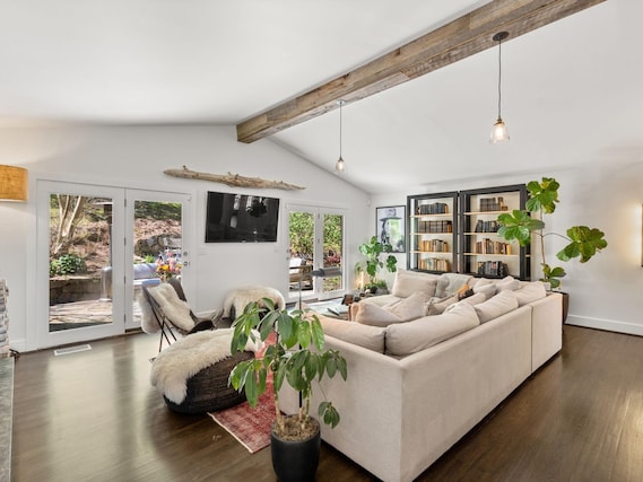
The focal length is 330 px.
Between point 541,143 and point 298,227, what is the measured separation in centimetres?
416

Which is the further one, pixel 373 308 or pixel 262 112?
pixel 262 112

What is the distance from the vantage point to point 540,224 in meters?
4.85

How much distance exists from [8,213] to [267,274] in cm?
357

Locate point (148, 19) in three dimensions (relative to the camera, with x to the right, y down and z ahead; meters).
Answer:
(-1.11, -1.42, 2.12)

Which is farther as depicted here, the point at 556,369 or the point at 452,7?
the point at 556,369

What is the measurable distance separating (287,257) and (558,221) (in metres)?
4.58

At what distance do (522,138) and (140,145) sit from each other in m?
5.27

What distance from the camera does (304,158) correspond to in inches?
260

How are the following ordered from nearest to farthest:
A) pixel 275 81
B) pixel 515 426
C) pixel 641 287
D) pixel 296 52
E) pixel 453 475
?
pixel 453 475 → pixel 515 426 → pixel 296 52 → pixel 275 81 → pixel 641 287

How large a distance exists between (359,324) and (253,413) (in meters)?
1.12

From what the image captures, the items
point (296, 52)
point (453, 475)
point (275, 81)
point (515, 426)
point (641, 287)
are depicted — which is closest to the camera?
point (453, 475)

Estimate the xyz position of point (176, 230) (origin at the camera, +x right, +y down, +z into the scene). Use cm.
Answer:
(-219, -15, 499)

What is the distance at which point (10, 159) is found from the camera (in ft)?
12.0

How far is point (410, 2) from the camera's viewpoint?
7.93 feet

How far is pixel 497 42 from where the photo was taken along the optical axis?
2699 millimetres

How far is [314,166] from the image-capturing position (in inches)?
267

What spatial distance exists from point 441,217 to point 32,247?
21.0 feet

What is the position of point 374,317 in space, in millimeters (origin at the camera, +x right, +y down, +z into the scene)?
(366, 531, 2296)

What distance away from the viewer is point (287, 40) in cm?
270

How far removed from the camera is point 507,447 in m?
2.14

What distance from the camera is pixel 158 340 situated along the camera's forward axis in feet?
13.9

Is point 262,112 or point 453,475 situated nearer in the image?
point 453,475
